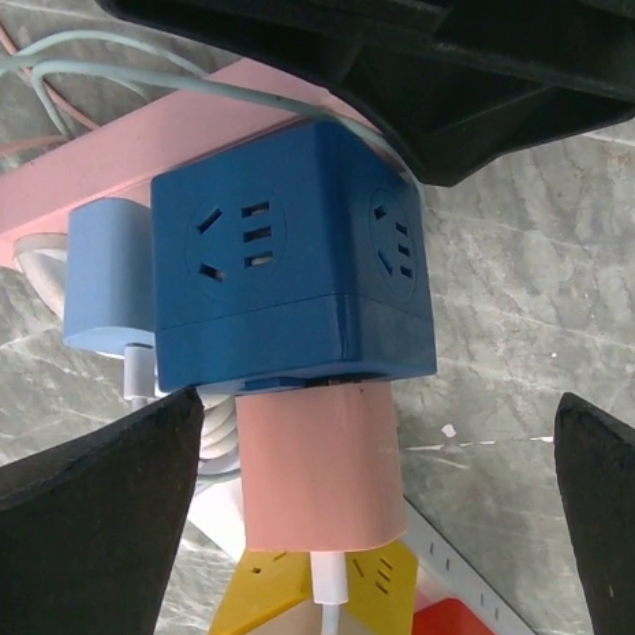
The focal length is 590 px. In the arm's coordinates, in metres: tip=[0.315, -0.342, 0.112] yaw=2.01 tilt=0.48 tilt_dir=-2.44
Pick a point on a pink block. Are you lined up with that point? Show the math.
Pink block: at (318, 430)
Spot straight below the gripper: (385, 385)
Error right in the picture ≈ -0.015 m
Error up in the picture ≈ -0.008 m
Picture right, in the arm's axes = (cos(yaw), sin(yaw)) = (cos(2.01), sin(2.01)) = (-0.425, 0.905)
Picture up, in the arm's axes = (-sin(yaw), cos(yaw)) = (-0.905, -0.425)
Move = error right · picture right + error up · picture up = -0.015 · (-0.425, 0.905) + (-0.008) · (-0.905, -0.425) = (0.014, -0.010) m
Goal = tip + move = (0.315, -0.342) + (0.014, -0.010) = (0.329, -0.352) m
Length of the move = √(0.014² + (-0.010)²) = 0.017 m
Lined up (within 0.02 m)? 0.017 < 0.02, so yes
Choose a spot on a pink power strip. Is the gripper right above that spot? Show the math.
Pink power strip: at (105, 164)
Spot straight below the gripper: (385, 385)
Error right in the picture ≈ -0.089 m
Error up in the picture ≈ 0.050 m
Picture right, in the arm's axes = (cos(yaw), sin(yaw)) = (cos(2.01), sin(2.01)) = (-0.425, 0.905)
Picture up, in the arm's axes = (-sin(yaw), cos(yaw)) = (-0.905, -0.425)
Move = error right · picture right + error up · picture up = -0.089 · (-0.425, 0.905) + 0.050 · (-0.905, -0.425) = (-0.007, -0.102) m
Goal = tip + move = (0.315, -0.342) + (-0.007, -0.102) = (0.308, -0.444) m
Length of the move = √((-0.007)² + (-0.102)²) = 0.102 m
Lined up (within 0.02 m)? 0.102 ≥ 0.02, so no
